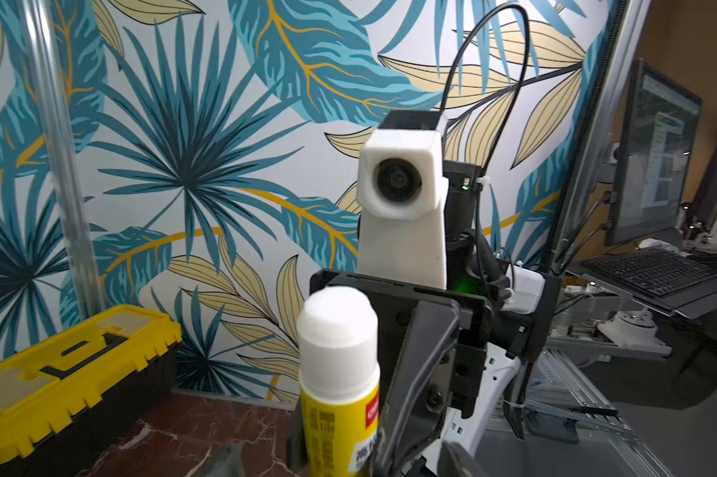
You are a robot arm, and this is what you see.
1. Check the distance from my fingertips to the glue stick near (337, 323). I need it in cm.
3.9 cm
